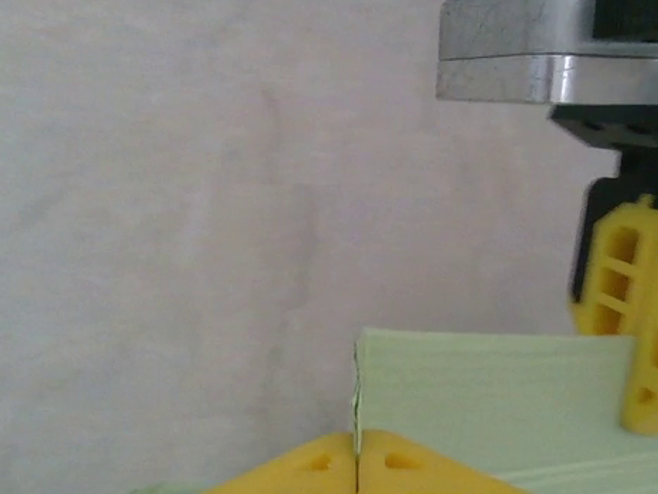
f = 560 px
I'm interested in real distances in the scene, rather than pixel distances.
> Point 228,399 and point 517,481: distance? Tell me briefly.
Roughly 17.1 cm.
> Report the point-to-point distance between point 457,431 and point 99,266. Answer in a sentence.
It's about 23.7 cm.
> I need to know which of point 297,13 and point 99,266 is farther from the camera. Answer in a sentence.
Point 297,13 is the farther one.
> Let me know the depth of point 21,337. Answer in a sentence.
That's 27.1 cm.
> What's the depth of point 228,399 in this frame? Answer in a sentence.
It's about 27.4 cm away.
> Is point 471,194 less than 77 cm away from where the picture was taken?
yes
